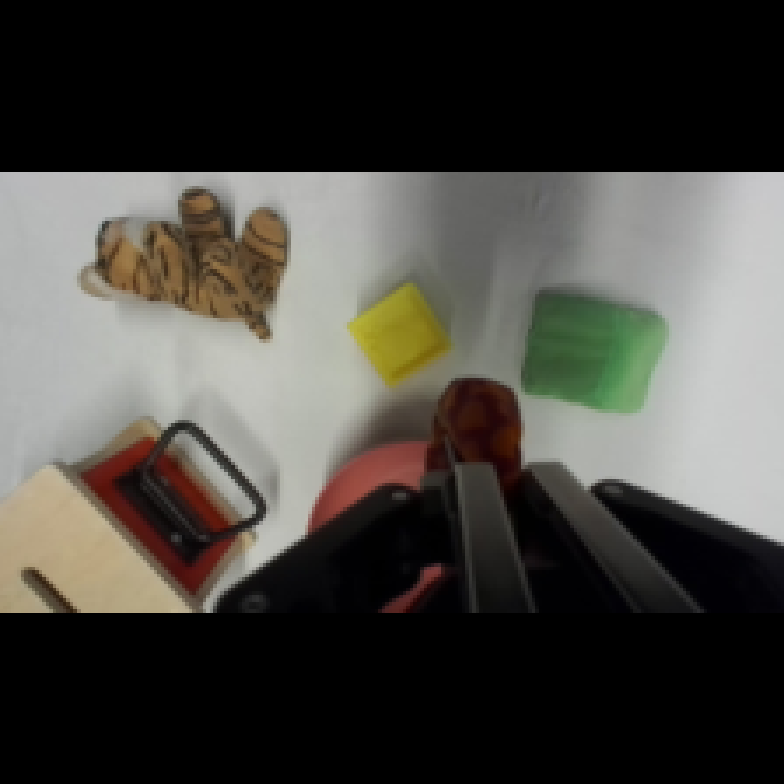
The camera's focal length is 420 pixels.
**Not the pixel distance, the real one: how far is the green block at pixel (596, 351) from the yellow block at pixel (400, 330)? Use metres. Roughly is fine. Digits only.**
0.14

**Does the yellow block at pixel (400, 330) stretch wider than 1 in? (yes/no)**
Yes

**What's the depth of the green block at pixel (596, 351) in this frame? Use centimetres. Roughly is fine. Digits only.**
30

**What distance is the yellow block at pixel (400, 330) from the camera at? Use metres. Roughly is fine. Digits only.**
0.30

